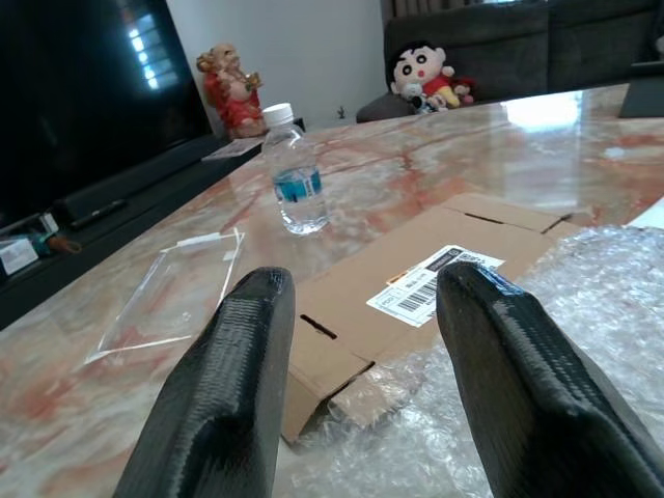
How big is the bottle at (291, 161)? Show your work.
True size ≈ 13.6 cm
Edges: (275, 105), (312, 231)
Size in the image = √((312 − 275)² + (231 − 105)²) = 131 px
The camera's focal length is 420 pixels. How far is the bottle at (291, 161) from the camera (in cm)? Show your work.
Distance from the camera = focal length × true size / size in the image = 420 × 13.6 / 131 = 43.6 cm
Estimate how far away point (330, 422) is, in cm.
21.8
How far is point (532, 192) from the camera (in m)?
0.44
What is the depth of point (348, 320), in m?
0.28
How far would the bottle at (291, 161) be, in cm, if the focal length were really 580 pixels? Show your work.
Distance from the camera = focal length × true size / size in the image = 580 × 13.6 / 131 = 60.2 cm
